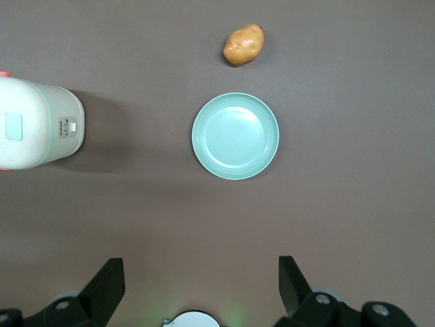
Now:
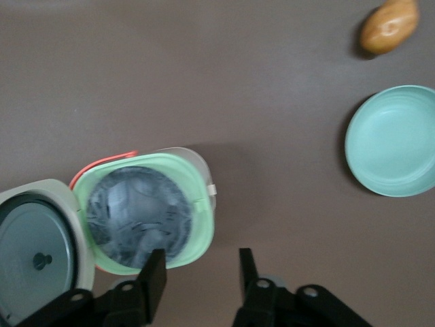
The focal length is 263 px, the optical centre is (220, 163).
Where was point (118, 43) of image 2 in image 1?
out of view
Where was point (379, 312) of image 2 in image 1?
[195, 267]
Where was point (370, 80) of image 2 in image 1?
[227, 83]
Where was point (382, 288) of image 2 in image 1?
[201, 249]
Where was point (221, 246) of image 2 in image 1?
[84, 180]
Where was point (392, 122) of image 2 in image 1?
[235, 120]
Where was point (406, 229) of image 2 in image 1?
[229, 208]
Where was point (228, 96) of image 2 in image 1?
[116, 61]
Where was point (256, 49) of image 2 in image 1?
[147, 30]
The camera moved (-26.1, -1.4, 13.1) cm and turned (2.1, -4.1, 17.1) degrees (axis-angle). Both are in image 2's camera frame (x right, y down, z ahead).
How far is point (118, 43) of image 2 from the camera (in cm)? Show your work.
Same point in image 1: out of view, so can't triangulate
Estimated depth ≈ 47.3 cm
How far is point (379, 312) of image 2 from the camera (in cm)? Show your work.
Same point in image 1: (195, 267)
Lens distortion: small
Corrected for the turn = (195, 267) rotated by (-2.1, 4.1, -17.1) degrees = (247, 278)
Parallax in x = 247 - 379 = -132 px
Pixels from centre = 247 - 220 = 27 px
Depth = (focal length · move right - pixels from centre · move ahead) / parallax = (263 · (-26.1) - 27 · 13.1) / (-132) = (-6864.3 - 353.7) / (-132) = -7218 / (-132) = 54.7 cm
